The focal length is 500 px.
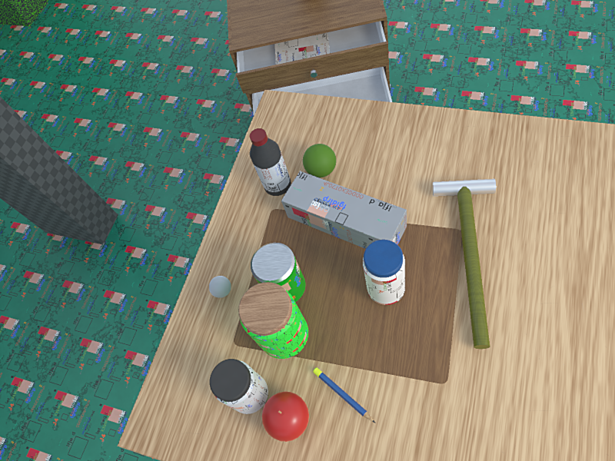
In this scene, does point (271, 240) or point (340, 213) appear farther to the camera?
point (271, 240)

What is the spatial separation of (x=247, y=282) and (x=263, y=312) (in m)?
0.197

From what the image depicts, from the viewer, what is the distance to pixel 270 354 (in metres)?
0.837

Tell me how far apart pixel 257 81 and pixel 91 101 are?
1250mm

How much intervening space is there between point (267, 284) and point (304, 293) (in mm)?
150

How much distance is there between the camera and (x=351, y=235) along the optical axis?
901mm

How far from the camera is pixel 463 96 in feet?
7.291

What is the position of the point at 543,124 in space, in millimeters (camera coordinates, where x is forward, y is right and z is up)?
(987, 461, 207)

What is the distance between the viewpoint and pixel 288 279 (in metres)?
0.814

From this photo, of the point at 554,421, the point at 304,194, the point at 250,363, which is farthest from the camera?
the point at 304,194

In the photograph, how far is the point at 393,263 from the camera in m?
0.758

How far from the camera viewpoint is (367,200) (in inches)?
35.30

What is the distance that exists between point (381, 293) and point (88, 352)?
153.5 cm

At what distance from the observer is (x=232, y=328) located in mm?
896

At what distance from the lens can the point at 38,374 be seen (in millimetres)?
1938

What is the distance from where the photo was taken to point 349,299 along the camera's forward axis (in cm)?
88.2

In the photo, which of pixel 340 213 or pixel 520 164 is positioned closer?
pixel 340 213

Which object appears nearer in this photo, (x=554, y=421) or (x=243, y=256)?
(x=554, y=421)

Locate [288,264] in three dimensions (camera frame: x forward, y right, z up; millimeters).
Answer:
(811, -30, -55)

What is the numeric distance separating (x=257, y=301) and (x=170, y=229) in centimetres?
149.3

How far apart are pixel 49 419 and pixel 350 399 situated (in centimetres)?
151.8

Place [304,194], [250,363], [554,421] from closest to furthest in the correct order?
[554,421]
[250,363]
[304,194]

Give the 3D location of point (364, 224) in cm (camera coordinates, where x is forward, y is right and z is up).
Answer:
(87.5, 9.8, 1.0)
